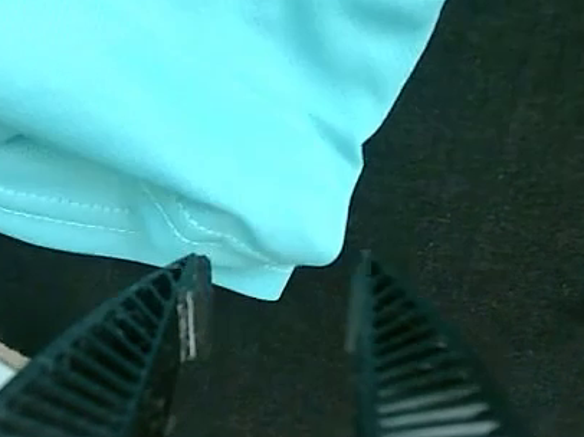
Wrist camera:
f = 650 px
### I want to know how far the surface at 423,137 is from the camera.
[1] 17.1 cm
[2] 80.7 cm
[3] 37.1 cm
[1] 17.1 cm

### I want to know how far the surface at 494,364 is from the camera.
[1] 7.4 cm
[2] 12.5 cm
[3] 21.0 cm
[3] 21.0 cm

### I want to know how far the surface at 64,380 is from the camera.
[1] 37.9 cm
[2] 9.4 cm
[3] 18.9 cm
[2] 9.4 cm

